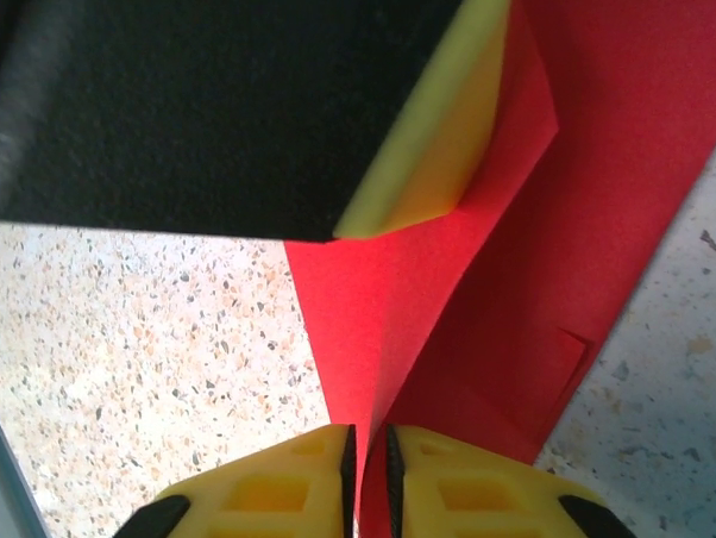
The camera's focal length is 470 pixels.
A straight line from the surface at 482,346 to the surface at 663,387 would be 3.4cm long.
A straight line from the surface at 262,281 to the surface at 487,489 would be 9.2cm long.
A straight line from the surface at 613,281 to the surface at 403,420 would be 5.6cm long.
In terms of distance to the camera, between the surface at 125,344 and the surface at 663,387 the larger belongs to the surface at 125,344.
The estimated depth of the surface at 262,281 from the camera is 14.2cm.
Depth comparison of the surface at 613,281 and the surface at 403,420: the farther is the surface at 403,420.
